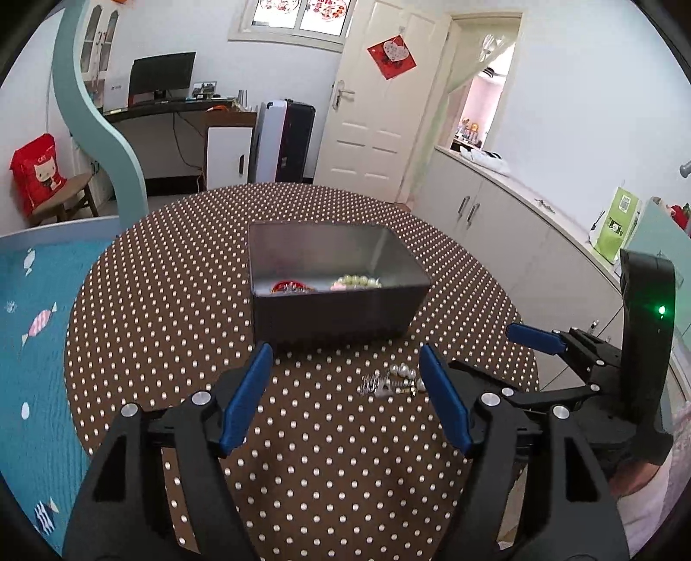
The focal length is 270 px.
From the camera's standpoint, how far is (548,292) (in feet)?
2.386

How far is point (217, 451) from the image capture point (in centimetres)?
5.6

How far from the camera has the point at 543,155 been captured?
1.034 meters

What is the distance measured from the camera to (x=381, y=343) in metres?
0.241

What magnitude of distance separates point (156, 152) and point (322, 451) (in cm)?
239.0

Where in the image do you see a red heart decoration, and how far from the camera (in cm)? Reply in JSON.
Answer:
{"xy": [392, 55], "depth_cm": 155.1}

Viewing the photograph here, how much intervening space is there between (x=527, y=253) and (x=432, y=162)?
732 millimetres

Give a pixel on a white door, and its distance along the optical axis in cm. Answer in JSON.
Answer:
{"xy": [376, 108], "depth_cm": 186.3}

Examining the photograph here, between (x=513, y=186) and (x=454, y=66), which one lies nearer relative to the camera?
(x=513, y=186)

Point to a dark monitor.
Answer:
(162,76)

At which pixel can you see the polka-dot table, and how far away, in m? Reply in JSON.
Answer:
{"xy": [302, 432], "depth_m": 0.161}

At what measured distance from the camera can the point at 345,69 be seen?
1.575 m

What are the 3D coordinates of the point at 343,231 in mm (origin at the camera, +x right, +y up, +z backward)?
(-2, 46, -260)

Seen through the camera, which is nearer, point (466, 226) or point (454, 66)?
point (466, 226)

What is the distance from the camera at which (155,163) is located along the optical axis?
1.639 metres

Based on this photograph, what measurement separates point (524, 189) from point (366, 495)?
1.381 meters

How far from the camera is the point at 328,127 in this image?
187.9 centimetres

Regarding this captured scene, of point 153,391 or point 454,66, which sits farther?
point 454,66

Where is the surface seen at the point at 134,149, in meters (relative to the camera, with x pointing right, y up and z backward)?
(-1.737, 1.060, -1.470)

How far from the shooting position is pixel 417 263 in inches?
9.14

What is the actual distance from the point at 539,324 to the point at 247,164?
5.516ft
